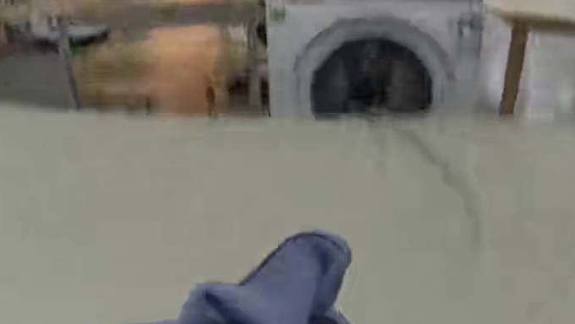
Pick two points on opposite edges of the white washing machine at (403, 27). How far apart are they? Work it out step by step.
Real size ≈ 57.2 cm
Edges: (268, 25), (481, 29)
Apparent size = sqrt((481 - 268)^2 + (29 - 25)^2) = 213 px
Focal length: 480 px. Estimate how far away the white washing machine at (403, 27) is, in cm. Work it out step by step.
Depth = focal length * real size / apparent size = 480 * 57.2 / 213 = 128.9 cm
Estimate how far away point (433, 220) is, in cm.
62.4
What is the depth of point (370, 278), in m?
0.532
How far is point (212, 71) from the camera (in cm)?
167.6
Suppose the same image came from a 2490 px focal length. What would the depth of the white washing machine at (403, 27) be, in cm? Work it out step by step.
Depth = focal length * real size / apparent size = 2490 * 57.2 / 213 = 668.7 cm
